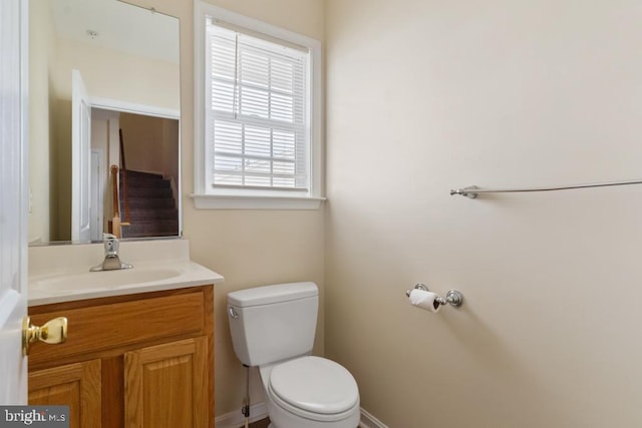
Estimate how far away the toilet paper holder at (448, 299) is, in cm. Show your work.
Edges: (405, 291), (463, 302)
Actual size ~ 23.6 cm
Apparent size = sqrt((463 - 405)**2 + (302 - 291)**2) = 59 px
Focal length ~ 330 px
Depth = focal length * actual size / apparent size = 330 * 23.6 / 59 = 132.0 cm
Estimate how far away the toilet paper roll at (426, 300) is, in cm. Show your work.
Edges: (409, 295), (440, 305)
Actual size ~ 13.4 cm
Apparent size = sqrt((440 - 409)**2 + (305 - 295)**2) = 33 px
Depth = focal length * actual size / apparent size = 330 * 13.4 / 33 = 134.0 cm
